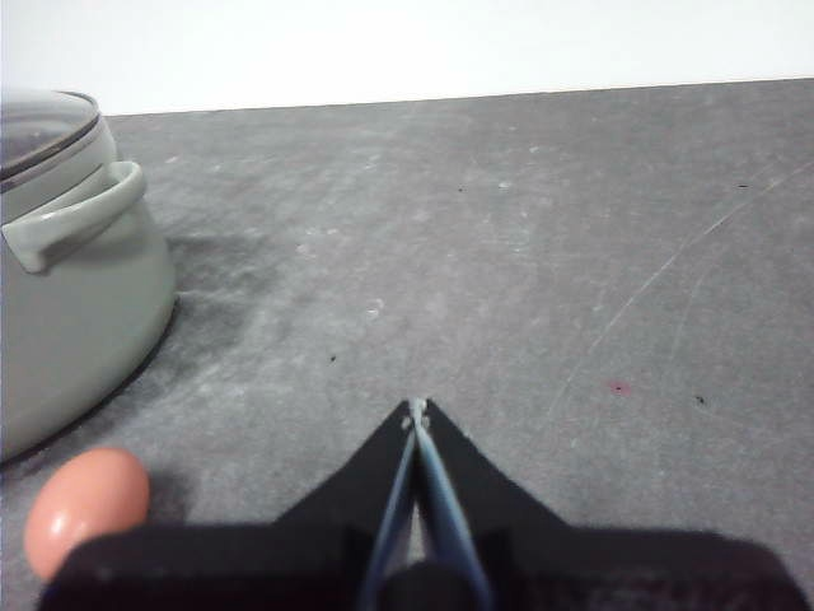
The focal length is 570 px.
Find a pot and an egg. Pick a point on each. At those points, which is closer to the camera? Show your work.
Pot: at (76, 318), depth ≈ 28.1 cm
Egg: at (87, 509), depth ≈ 22.4 cm
Compare the depths: 22.4 < 28.1
Closer to the camera: egg
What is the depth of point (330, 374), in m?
0.325
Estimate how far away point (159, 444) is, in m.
0.297
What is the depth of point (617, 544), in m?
0.056
